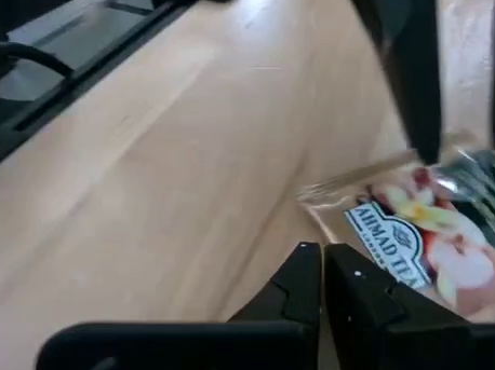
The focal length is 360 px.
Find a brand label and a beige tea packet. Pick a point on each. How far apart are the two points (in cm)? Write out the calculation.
Brand label: at (389, 236), depth ≈ 11.3 cm
Beige tea packet: at (452, 224), depth ≈ 11.5 cm
Gap in the image plane ≈ 2.2 cm
Depth gap = 11.5 - 11.3 = 0.2 cm
Total distance = sqrt(gap in the image plane^2 + depth gap^2) = sqrt(2.2^2 + 0.2^2) = 2.2 cm
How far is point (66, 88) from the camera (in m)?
0.17
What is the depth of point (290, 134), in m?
0.15
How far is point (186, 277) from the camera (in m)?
0.11
